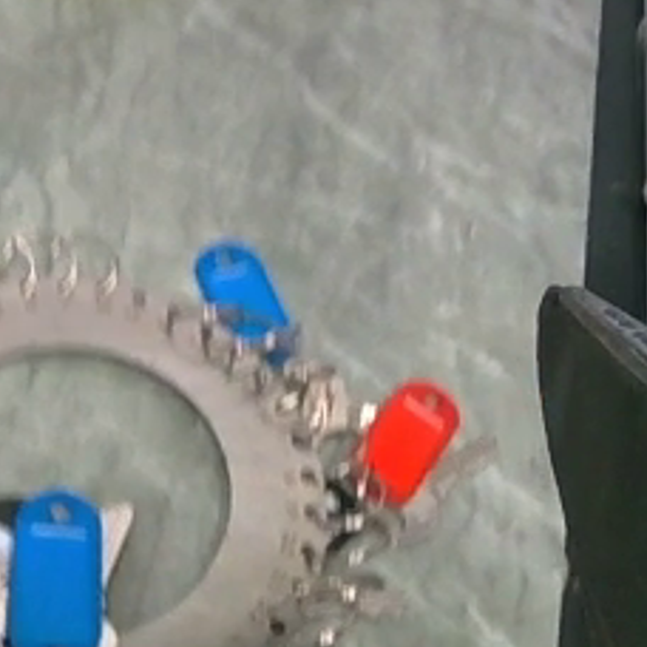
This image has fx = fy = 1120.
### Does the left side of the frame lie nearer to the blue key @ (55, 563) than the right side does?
yes

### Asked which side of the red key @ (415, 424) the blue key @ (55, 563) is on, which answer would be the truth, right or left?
left

